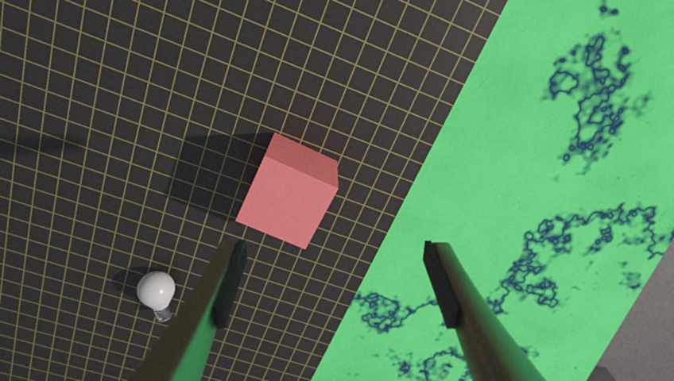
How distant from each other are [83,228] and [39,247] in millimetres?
41

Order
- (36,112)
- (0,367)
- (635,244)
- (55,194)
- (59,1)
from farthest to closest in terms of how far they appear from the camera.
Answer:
(0,367) → (635,244) → (55,194) → (36,112) → (59,1)

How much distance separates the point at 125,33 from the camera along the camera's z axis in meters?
0.263

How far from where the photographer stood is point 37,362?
1.224 ft

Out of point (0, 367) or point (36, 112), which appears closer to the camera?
point (36, 112)

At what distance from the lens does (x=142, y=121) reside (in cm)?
28.6

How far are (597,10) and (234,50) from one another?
22.7 cm

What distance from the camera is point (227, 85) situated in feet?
0.910

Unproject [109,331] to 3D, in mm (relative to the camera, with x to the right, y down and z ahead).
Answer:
(-193, 120, 360)

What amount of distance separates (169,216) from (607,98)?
318 mm

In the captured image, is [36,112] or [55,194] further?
[55,194]

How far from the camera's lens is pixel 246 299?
34.8cm

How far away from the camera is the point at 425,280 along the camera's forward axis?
34.4 cm

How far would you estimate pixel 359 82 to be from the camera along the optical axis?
0.278 m

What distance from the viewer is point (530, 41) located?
0.269 meters

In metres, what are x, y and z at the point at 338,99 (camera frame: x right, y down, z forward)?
(0.001, -0.060, 0.282)

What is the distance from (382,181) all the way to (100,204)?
0.679 feet
